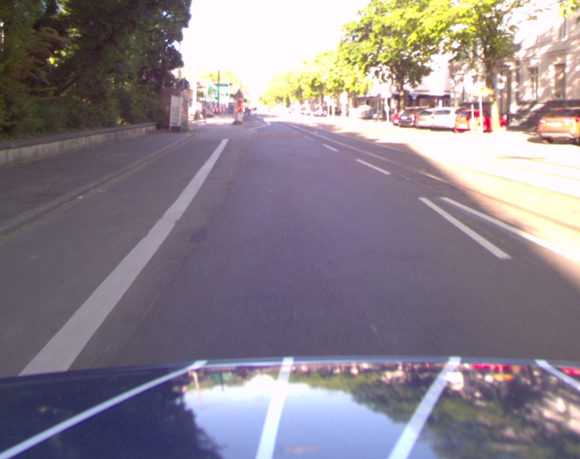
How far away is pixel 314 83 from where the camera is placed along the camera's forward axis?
76.0m

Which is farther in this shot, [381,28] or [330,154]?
[381,28]

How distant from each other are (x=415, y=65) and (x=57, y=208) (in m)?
36.5

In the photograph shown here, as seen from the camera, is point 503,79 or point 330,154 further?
point 503,79

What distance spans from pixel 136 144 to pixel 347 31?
85.4 ft

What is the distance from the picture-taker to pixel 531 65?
31.4 meters

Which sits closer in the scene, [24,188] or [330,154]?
[24,188]

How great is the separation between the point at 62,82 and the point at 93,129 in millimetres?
3245

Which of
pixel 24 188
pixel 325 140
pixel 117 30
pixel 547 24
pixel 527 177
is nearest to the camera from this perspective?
pixel 24 188

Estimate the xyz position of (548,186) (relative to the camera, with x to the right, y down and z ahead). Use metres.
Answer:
(5.40, -0.95, 10.41)

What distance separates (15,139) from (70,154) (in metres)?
2.10

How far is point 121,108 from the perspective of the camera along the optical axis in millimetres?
22508

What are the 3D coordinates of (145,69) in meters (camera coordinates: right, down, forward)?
(-7.81, -8.55, 25.25)

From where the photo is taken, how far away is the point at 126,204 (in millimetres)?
8659

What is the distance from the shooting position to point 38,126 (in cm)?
1370

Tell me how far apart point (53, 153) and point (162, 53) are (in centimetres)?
1517

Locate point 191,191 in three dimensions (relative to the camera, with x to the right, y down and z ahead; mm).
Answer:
(-1945, -806, 9867)

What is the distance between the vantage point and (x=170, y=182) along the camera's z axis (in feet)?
36.0

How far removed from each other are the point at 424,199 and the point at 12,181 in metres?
8.13

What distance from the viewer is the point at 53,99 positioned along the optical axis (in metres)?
15.7

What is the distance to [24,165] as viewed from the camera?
1180cm

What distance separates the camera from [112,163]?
13.5 metres

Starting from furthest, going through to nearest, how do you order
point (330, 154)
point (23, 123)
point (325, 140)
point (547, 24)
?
point (547, 24)
point (325, 140)
point (330, 154)
point (23, 123)
